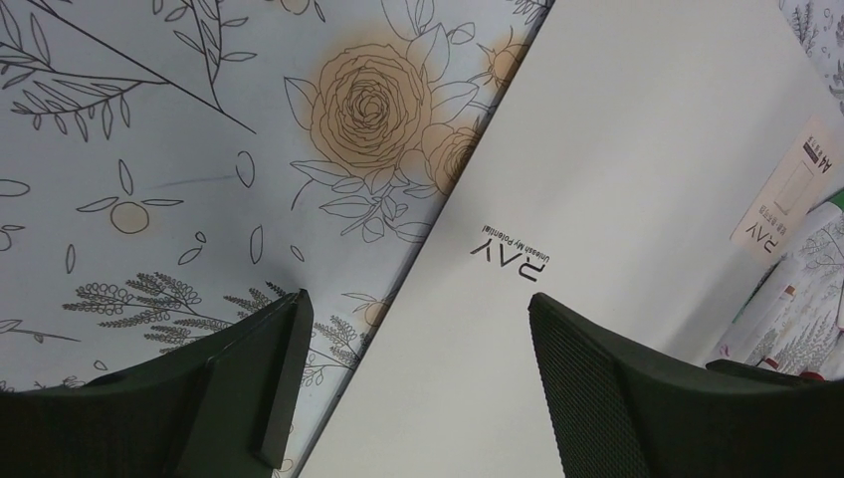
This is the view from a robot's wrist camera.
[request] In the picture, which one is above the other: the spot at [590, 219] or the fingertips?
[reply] The spot at [590, 219] appears above the fingertips in the picture.
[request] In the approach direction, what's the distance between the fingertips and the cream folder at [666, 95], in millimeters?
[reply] Approximately 93 millimeters.
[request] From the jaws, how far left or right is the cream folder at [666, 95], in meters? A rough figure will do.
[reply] Maybe 0.11 meters to the right.
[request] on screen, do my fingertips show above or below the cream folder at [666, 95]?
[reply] The fingertips appear below the cream folder at [666, 95] in the picture.
